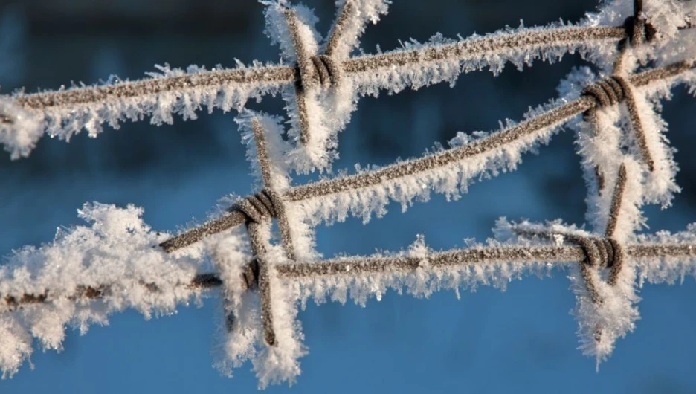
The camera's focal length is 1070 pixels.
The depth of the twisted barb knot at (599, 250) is 19.5 cm.
